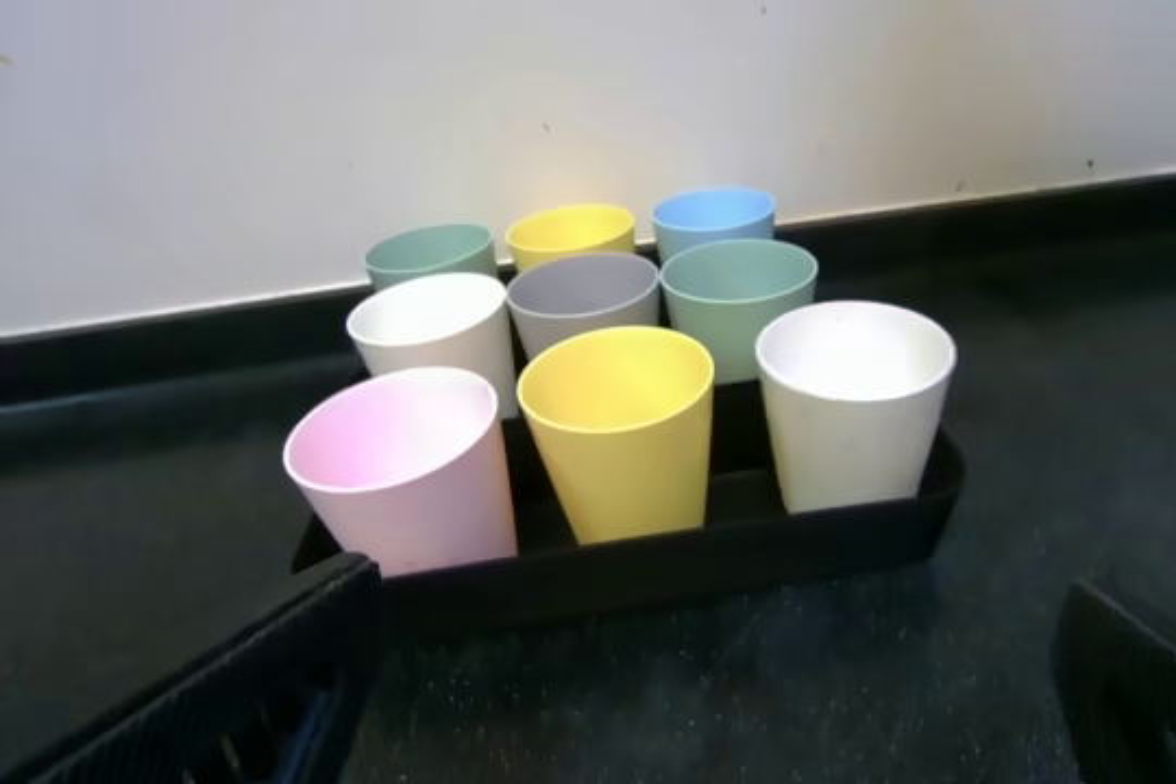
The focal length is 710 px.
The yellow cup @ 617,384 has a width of 2.5 inches.
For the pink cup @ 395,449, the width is 2.7 inches.
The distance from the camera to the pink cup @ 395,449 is 11.4 inches.
